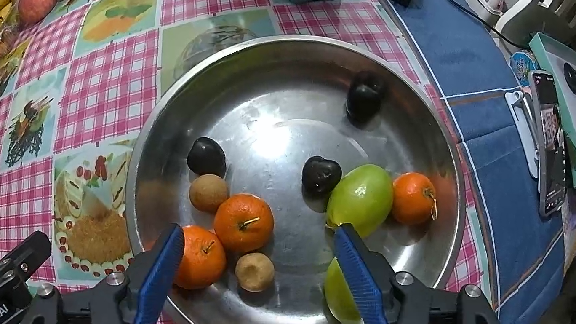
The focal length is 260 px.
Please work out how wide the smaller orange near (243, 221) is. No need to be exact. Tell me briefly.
Something like 0.04 m.
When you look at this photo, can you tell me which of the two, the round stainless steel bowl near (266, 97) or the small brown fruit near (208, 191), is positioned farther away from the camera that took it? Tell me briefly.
The round stainless steel bowl.
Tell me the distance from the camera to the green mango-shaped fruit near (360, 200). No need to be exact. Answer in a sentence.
The green mango-shaped fruit near (360, 200) sits about 0.14 m away.
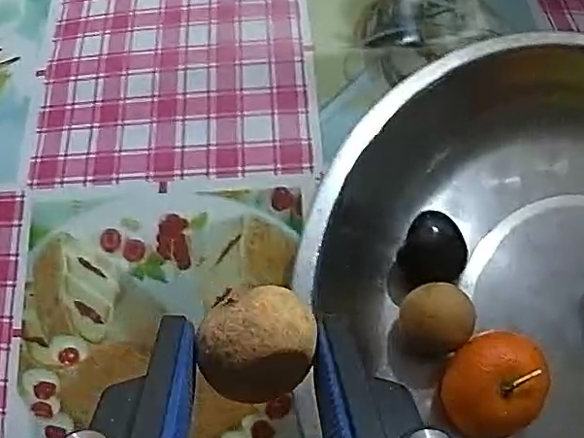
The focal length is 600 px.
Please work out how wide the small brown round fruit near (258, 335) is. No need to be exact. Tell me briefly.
Something like 0.02 m.
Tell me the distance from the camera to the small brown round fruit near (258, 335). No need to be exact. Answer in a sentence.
The small brown round fruit near (258, 335) sits about 0.11 m away.
